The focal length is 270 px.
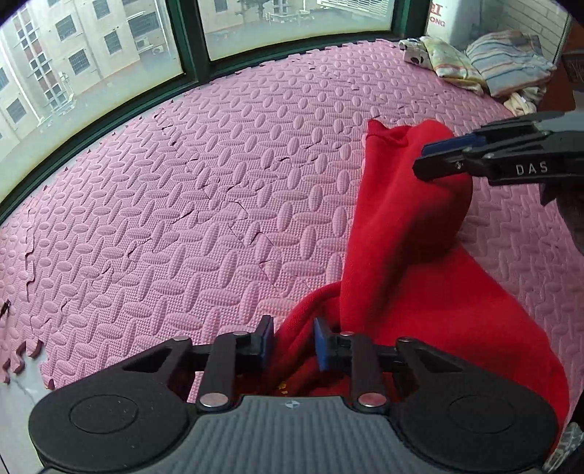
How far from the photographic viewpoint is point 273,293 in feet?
0.73

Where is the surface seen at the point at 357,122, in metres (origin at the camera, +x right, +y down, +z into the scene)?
(0.088, -0.184, 0.331)

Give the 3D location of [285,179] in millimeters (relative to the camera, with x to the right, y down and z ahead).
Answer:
(-8, -83, 284)

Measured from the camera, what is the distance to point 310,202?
0.874ft

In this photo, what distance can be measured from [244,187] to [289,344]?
184 mm

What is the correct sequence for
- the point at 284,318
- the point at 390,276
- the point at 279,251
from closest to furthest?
the point at 390,276 < the point at 284,318 < the point at 279,251

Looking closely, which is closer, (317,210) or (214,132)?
(317,210)

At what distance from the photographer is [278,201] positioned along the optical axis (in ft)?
0.88

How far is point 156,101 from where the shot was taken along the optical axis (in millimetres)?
401

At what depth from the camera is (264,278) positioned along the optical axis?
0.23 m

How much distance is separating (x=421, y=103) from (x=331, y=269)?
13.77 inches

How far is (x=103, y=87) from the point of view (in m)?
0.34

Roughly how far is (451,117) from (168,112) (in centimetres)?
46.9

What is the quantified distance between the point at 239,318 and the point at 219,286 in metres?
0.04

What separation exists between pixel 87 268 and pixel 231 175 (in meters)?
0.20

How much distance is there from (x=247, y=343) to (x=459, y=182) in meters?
0.19

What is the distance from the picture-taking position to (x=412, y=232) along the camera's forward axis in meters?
0.18

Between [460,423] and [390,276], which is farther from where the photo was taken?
[390,276]

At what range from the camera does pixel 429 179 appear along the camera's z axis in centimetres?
18.2

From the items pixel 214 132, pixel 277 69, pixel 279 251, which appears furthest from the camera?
pixel 277 69

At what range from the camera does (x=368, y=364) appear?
7.8 centimetres

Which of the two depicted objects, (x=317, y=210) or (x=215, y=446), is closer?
(x=215, y=446)

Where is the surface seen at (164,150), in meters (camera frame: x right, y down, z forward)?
(-0.176, -0.145, 0.321)
